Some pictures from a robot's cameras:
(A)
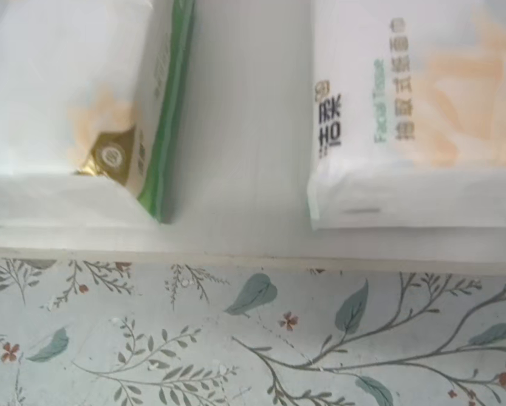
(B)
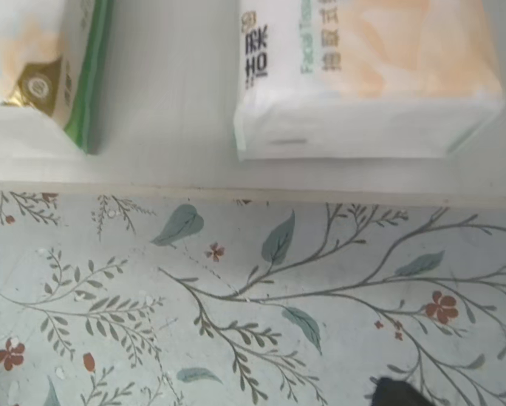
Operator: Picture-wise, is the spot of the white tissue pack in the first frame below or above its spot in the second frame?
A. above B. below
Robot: B
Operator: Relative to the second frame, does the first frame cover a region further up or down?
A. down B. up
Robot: B
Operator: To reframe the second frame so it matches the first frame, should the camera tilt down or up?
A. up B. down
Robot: A
